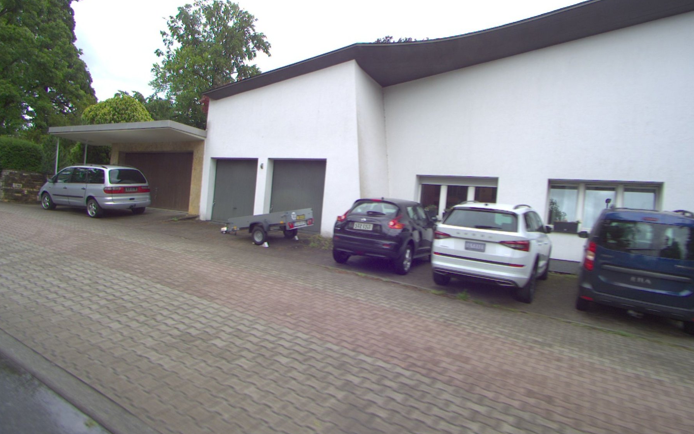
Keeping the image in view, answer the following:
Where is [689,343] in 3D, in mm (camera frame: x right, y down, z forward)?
(4823, 1712, 5252)

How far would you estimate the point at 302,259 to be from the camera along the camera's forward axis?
8.71 m

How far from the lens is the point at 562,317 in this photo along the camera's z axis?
5.94 meters

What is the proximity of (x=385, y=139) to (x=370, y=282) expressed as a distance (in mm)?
6671

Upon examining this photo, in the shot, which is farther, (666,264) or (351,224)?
(351,224)

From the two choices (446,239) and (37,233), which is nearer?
(446,239)

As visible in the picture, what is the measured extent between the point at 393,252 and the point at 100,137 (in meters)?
14.9

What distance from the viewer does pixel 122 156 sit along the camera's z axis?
17.2 m

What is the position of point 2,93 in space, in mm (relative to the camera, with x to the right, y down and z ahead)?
(-22209, -7641, 25288)

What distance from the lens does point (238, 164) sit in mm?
13851

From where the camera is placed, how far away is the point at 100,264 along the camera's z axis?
6.35 metres

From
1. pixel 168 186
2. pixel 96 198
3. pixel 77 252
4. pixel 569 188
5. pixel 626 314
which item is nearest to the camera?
pixel 626 314

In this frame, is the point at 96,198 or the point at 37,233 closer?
the point at 37,233

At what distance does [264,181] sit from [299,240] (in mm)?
2826

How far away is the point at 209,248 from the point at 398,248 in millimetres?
4540

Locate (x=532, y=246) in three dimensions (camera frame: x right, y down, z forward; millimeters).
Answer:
(3115, 478, 6326)

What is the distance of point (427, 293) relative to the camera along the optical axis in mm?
6816

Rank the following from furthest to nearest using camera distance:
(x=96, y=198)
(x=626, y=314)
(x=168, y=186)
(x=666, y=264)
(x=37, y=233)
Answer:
(x=168, y=186) → (x=96, y=198) → (x=37, y=233) → (x=626, y=314) → (x=666, y=264)

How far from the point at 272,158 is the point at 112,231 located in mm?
5077

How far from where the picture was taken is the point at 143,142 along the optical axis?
16219 millimetres

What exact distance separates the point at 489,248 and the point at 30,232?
32.5ft

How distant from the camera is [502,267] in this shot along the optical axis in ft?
20.3

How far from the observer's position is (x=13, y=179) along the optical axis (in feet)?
52.7
